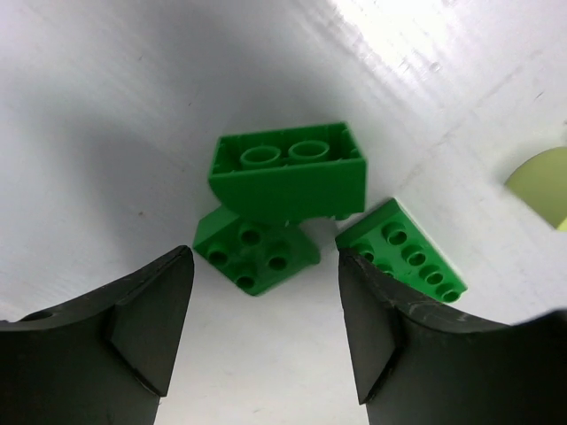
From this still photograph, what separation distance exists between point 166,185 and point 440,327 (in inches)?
4.35

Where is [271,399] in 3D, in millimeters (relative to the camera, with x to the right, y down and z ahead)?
(-4, 125, 234)

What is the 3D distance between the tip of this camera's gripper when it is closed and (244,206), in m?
0.045

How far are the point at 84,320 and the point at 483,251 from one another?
0.543 feet

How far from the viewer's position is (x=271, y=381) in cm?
22.1

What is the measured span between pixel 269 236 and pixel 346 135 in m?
0.044

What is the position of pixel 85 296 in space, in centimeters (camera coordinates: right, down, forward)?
(-5.0, 2.1, 9.0)

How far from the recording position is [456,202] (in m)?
0.147

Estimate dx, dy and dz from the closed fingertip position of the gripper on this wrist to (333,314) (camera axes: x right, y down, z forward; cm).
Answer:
(3.6, 3.6, 3.7)

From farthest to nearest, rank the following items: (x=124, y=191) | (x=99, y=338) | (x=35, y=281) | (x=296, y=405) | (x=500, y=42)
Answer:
(x=296, y=405) > (x=35, y=281) > (x=124, y=191) > (x=500, y=42) > (x=99, y=338)

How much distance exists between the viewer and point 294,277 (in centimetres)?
17.0

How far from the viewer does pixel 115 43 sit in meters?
0.109

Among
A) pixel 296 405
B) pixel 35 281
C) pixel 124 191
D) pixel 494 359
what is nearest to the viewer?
pixel 494 359

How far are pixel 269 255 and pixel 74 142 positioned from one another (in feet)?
0.274

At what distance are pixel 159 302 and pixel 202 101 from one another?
69 millimetres

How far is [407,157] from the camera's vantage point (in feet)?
0.441

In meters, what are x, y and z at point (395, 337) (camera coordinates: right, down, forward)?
(0.026, 0.027, 0.076)

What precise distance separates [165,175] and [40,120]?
47 millimetres

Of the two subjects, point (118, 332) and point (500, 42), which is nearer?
point (118, 332)

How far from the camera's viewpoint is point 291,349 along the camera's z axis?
0.202 m

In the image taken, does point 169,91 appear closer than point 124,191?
Yes

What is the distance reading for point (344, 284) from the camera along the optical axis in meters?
0.134

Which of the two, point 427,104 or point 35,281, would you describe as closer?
point 427,104

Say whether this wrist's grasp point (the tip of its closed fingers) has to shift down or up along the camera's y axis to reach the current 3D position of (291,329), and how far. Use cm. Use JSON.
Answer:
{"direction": "down", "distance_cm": 4.6}

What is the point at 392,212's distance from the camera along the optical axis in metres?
0.140

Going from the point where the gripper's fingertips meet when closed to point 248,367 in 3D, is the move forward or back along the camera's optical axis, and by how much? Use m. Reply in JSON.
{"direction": "forward", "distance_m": 0.063}

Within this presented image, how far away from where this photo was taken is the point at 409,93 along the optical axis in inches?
4.75
